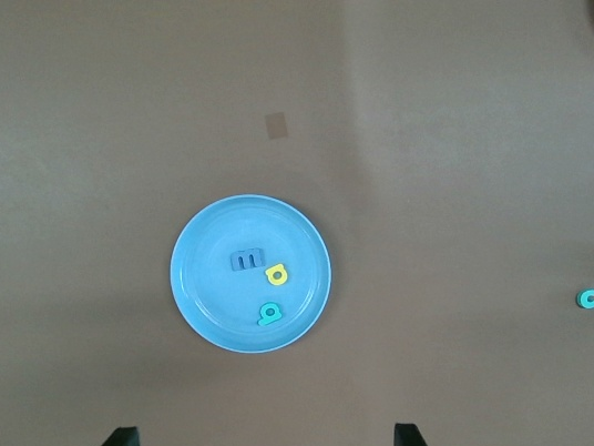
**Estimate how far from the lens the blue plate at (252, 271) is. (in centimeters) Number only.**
55

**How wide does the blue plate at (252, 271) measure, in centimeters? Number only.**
20

